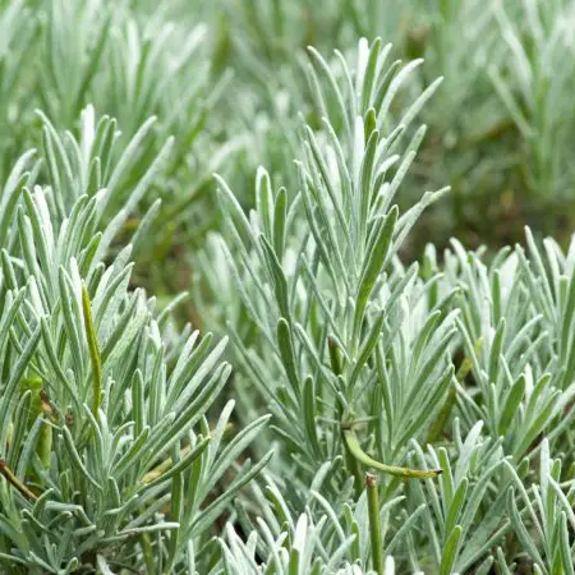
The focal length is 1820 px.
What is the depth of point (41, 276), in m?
0.521
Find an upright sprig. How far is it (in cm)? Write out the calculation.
Location: (343, 277)
Edge pixels: (343, 55), (346, 469)
Apparent size = sqrt((346 - 343)**2 + (469 - 55)**2) = 414 px
Actual size ~ 12.5 cm
Depth = focal length * actual size / apparent size = 1820 * 12.5 / 414 = 55.0 cm
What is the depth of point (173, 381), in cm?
52.4
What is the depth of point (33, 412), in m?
0.538
